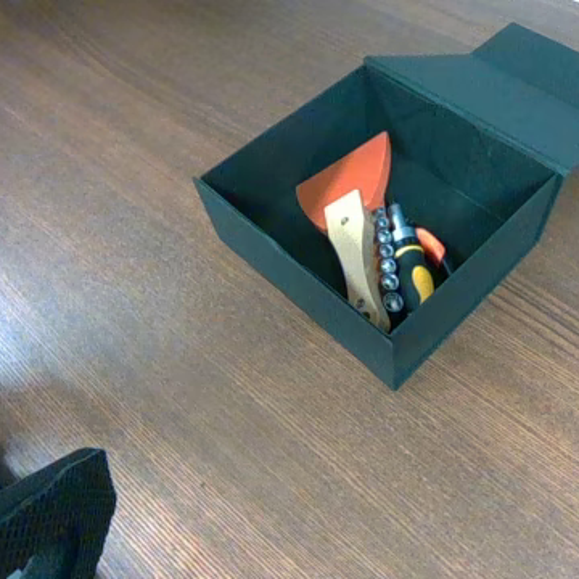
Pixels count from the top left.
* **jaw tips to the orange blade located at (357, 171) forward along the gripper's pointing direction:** 36.5 centimeters.
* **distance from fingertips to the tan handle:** 32.3 centimeters.
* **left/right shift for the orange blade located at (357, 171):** 0.6 centimeters to the left.
